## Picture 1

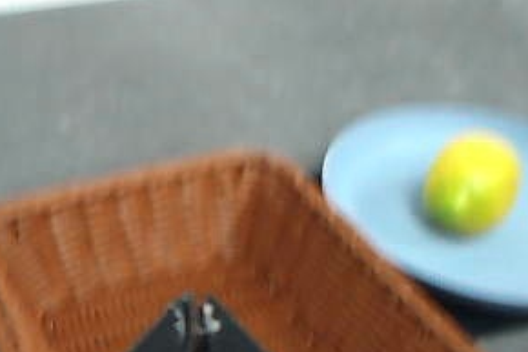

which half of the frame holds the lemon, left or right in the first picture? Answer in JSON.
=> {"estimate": "right"}
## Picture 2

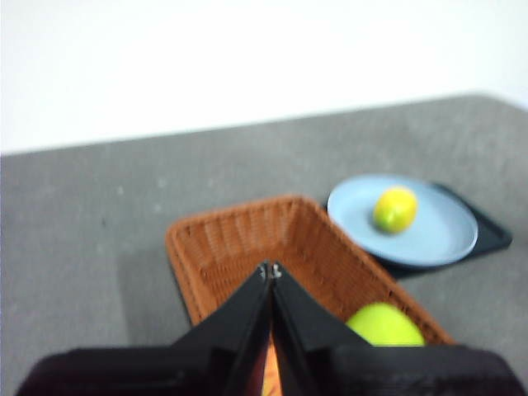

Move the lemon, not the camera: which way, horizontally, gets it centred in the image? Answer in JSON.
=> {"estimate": "left"}
